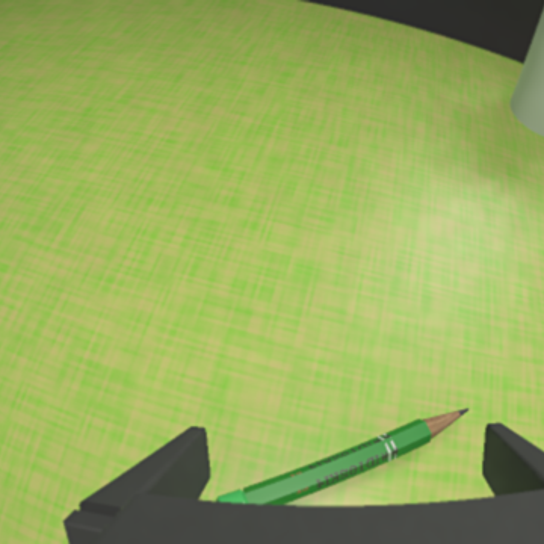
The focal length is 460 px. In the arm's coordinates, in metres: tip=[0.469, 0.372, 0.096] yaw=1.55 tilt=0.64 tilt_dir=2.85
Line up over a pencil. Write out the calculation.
Pencil: at (343, 463)
Spot straight below the gripper: (340, 461)
Gap right in the image ≈ 0.001 m
Gap up in the image ≈ -0.001 m
Image right, in the arm's axes = (cos(yaw), sin(yaw)) = (cos(1.55), sin(1.55)) = (0.021, 1.000)
Image up, in the arm's axes = (-sin(yaw), cos(yaw)) = (-1.000, 0.021)
Move = gap right × image right + gap up × image up = 0.001 × (0.021, 1.000) + (-0.001) × (-1.000, 0.021) = (0.001, 0.001) m
Target = tip + move = (0.469, 0.372) + (0.001, 0.001) = (0.470, 0.373) m
Length of the move = √(0.001² + 0.001²) = 0.001 m
Lined up before the move (within 0.02 m)? 0.001 < 0.02, so yes
